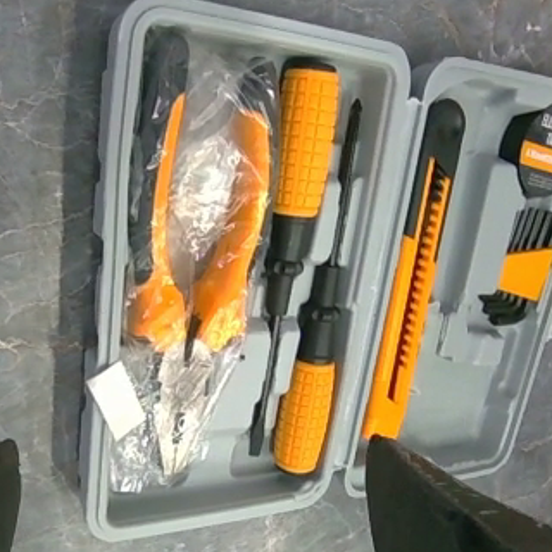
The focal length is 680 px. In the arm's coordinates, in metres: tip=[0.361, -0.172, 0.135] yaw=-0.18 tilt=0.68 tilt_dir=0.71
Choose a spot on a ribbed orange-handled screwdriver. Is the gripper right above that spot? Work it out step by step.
Ribbed orange-handled screwdriver: at (306, 404)
Going straight down, the gripper lands at: (44, 320)
Error right in the picture: about 0.106 m
Error up in the picture: about -0.047 m
Picture right, in the arm's axes = (cos(yaw), sin(yaw)) = (cos(-0.18), sin(-0.18)) = (0.984, -0.179)
Picture up, in the arm's axes = (-sin(yaw), cos(yaw)) = (0.179, 0.984)
Move = error right * picture right + error up * picture up = 0.106 * (0.984, -0.179) + (-0.047) * (0.179, 0.984) = (0.096, -0.065) m
New position = tip + move = (0.361, -0.172) + (0.096, -0.065) = (0.457, -0.237) m
Length of the move = sqrt(0.096^2 + (-0.065)^2) = 0.116 m
Lined up (within 0.02 m)? 0.116 >= 0.02, so no
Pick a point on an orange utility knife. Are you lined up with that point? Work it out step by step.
Orange utility knife: at (440, 145)
Going straight down, the gripper lands at: (44, 320)
Error right in the picture: about 0.166 m
Error up in the picture: about 0.061 m
Picture right, in the arm's axes = (cos(yaw), sin(yaw)) = (cos(-0.18), sin(-0.18)) = (0.984, -0.179)
Picture up, in the arm's axes = (-sin(yaw), cos(yaw)) = (0.179, 0.984)
Move = error right * picture right + error up * picture up = 0.166 * (0.984, -0.179) + 0.061 * (0.179, 0.984) = (0.174, 0.030) m
New position = tip + move = (0.361, -0.172) + (0.174, 0.030) = (0.535, -0.142) m
Length of the move = sqrt(0.174^2 + 0.030^2) = 0.177 m
Lined up (within 0.02 m)? 0.177 >= 0.02, so no
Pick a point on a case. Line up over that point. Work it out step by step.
Case: at (475, 370)
Going straight down, the gripper lands at: (44, 320)
Error right in the picture: about 0.231 m
Error up in the picture: about -0.058 m
Picture right, in the arm's axes = (cos(yaw), sin(yaw)) = (cos(-0.18), sin(-0.18)) = (0.984, -0.179)
Picture up, in the arm's axes = (-sin(yaw), cos(yaw)) = (0.179, 0.984)
Move = error right * picture right + error up * picture up = 0.231 * (0.984, -0.179) + (-0.058) * (0.179, 0.984) = (0.217, -0.098) m
New position = tip + move = (0.361, -0.172) + (0.217, -0.098) = (0.578, -0.270) m
Length of the move = sqrt(0.217^2 + (-0.098)^2) = 0.238 m
Lined up already (within 0.02 m)? 0.238 >= 0.02, so no
